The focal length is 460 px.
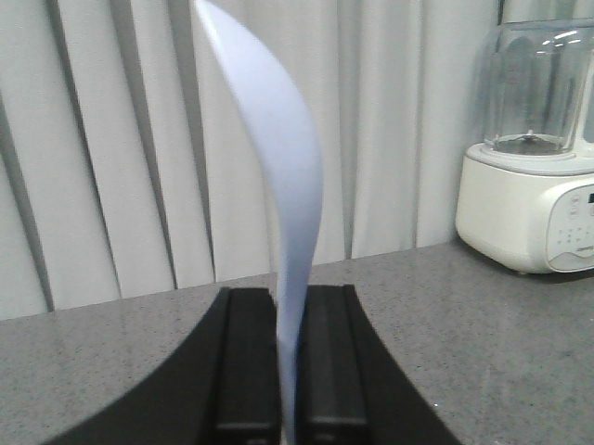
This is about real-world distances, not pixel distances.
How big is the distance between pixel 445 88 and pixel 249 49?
0.703 metres

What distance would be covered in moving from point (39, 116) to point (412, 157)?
56.3 cm

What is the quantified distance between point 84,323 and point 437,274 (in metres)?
0.528

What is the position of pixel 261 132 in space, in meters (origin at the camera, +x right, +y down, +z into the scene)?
(-0.005, -0.014, 0.094)

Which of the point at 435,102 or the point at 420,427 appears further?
the point at 435,102

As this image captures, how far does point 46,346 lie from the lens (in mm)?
607

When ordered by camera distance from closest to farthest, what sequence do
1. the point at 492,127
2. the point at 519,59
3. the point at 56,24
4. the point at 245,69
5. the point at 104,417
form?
the point at 104,417 < the point at 245,69 < the point at 56,24 < the point at 519,59 < the point at 492,127

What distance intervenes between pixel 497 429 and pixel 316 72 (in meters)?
0.494

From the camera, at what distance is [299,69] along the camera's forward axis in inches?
26.54

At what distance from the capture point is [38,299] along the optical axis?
0.678 meters

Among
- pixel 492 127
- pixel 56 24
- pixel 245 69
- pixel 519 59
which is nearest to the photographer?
pixel 245 69

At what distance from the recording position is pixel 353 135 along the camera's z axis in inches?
28.89

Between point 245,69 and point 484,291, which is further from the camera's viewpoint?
point 484,291

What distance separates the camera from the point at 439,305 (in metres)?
0.642

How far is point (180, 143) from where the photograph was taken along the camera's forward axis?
2.119 feet

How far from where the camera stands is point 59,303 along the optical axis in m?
0.685

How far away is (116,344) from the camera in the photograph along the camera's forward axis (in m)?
0.601

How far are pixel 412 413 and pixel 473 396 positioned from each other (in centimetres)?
48.1

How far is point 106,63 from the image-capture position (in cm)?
59.2

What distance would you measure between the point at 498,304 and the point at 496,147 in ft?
0.794

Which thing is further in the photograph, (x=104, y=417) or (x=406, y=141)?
(x=406, y=141)

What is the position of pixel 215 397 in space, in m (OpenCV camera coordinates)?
(-0.011, 0.032, 0.075)

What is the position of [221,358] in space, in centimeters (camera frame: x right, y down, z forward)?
(-1.2, 2.9, 8.5)
